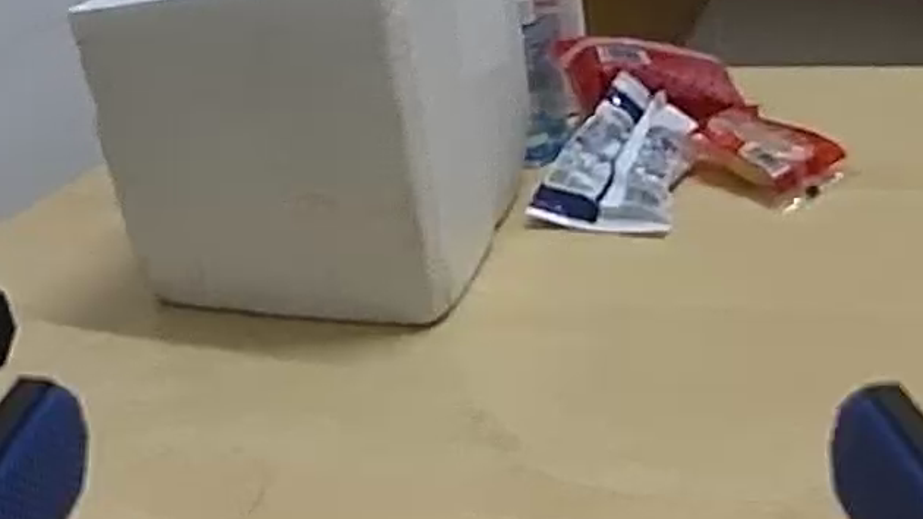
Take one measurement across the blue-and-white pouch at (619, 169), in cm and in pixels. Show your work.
Physical size ~ 6.7 cm
Opposite edges: (567, 142), (671, 196)
Apparent size = sqrt((671 - 567)**2 + (196 - 142)**2) = 117 px
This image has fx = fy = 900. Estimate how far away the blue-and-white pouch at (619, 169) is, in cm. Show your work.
Distance from the camera = focal length * physical size / apparent size = 900 * 6.7 / 117 = 51.5 cm
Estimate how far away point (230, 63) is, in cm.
37.9
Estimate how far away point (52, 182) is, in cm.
140.7
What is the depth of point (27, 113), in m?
1.36
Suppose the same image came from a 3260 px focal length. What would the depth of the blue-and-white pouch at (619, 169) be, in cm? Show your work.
Distance from the camera = focal length * physical size / apparent size = 3260 * 6.7 / 117 = 186.7 cm
